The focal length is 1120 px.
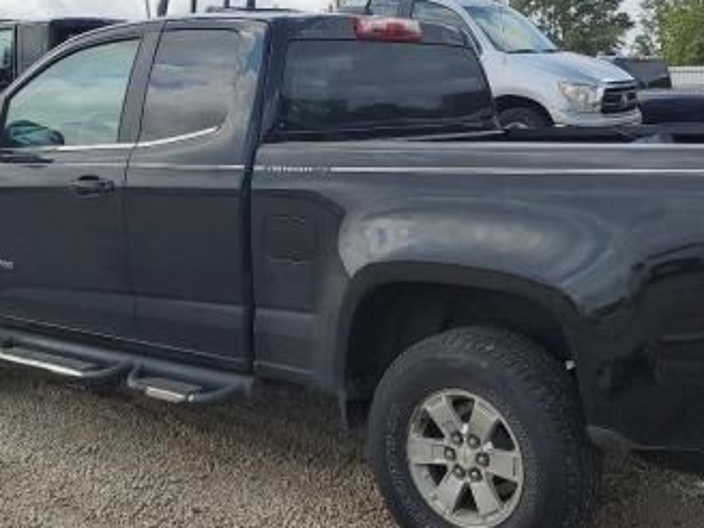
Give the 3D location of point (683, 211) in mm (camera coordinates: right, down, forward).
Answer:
(904, -144, 3012)

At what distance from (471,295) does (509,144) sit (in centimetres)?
54

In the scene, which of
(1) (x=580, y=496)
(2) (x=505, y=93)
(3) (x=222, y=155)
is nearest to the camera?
(1) (x=580, y=496)

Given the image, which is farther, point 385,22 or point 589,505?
point 385,22

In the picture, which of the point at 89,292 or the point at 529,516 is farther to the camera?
the point at 89,292

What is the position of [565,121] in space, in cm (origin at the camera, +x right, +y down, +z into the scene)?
(216, -144, 1125)

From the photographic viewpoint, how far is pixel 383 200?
368cm

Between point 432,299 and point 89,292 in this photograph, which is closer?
point 432,299

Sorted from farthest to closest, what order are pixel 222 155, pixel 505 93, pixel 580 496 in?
pixel 505 93 → pixel 222 155 → pixel 580 496

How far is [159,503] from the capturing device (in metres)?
4.32

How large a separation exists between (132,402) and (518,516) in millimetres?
2673

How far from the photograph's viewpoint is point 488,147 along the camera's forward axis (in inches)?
138

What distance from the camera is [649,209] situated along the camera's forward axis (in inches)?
121

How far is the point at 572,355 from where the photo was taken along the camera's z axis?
3.36 meters

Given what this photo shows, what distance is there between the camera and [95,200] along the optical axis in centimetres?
464

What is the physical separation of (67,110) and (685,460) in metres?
3.07

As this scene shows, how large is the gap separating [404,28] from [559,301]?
185 centimetres

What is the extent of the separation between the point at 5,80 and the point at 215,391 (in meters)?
10.6

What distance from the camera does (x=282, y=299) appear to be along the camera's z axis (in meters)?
4.04

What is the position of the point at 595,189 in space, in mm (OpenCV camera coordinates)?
(701, -213, 3192)

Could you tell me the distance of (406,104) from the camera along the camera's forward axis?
469 centimetres

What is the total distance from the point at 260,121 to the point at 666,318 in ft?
5.78

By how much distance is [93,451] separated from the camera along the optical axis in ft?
16.1
